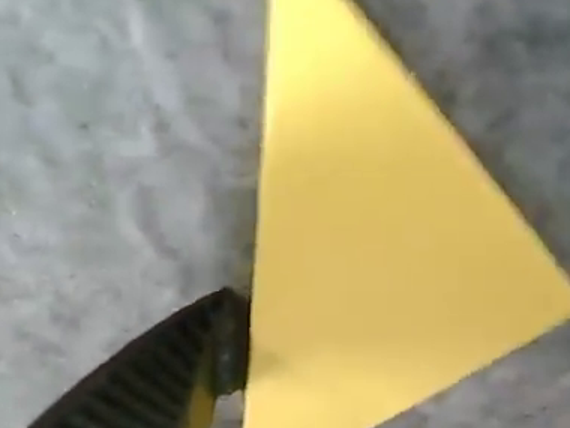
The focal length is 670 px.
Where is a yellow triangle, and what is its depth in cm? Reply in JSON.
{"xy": [402, 274], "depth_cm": 10.2}
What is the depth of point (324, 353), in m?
0.108
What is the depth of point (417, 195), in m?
0.096
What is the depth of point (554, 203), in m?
0.098
